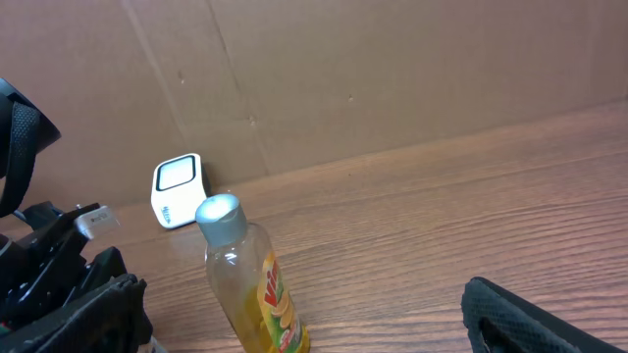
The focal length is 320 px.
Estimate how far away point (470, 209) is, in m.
0.396
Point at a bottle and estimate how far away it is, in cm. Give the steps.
Position in the image: (245, 278)
Endpoints: (214, 292), (278, 266)
Apparent size = √((278 - 214)² + (292 - 266)²) = 69 px
Actual size ≈ 4.8 cm
Depth = focal length × actual size / apparent size = 320 × 4.8 / 69 = 22.3 cm
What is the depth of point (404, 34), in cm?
52.4
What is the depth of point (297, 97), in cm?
58.5
